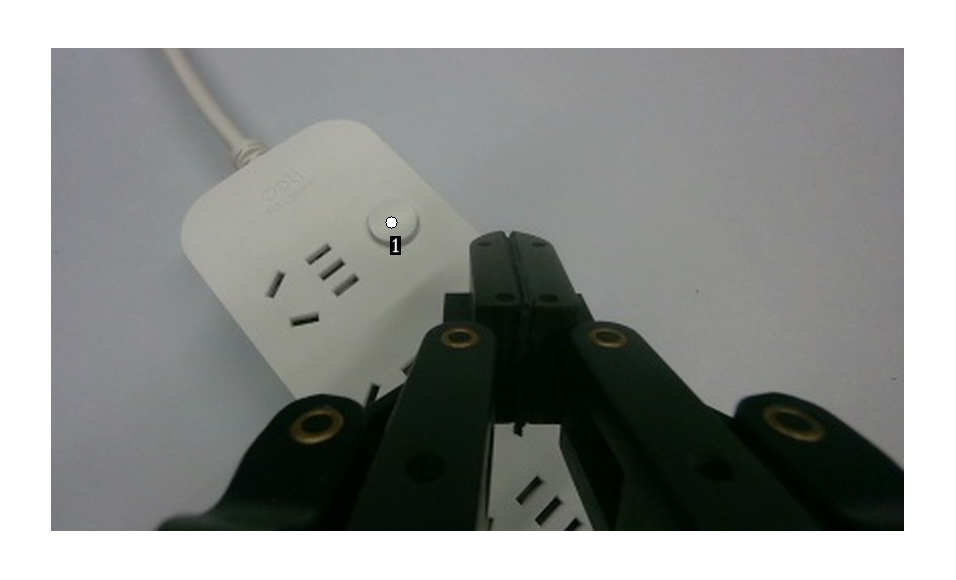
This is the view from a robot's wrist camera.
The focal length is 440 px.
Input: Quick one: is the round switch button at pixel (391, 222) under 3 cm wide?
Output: Yes
